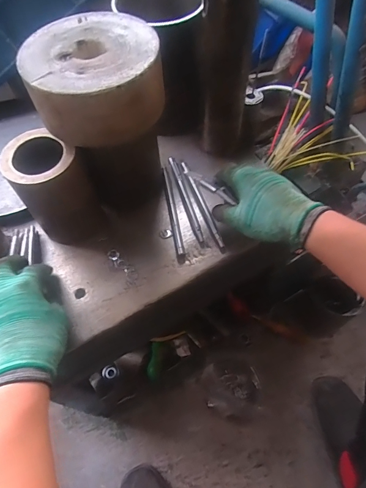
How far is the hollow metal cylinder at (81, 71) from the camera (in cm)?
38.9
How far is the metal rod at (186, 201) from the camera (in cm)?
52.3
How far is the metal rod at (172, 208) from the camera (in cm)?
51.3
